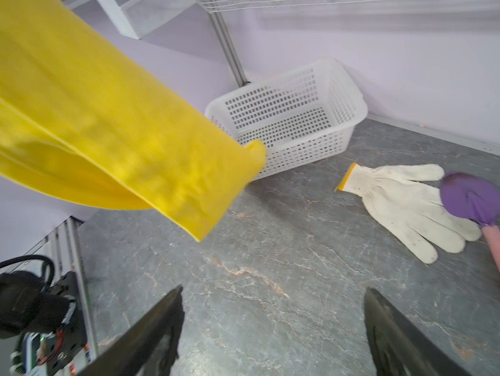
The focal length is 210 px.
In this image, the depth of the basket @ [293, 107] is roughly 55.1 centimeters.
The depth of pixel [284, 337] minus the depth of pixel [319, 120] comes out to -22.1 centimeters.
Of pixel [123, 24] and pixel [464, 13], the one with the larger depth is pixel [123, 24].
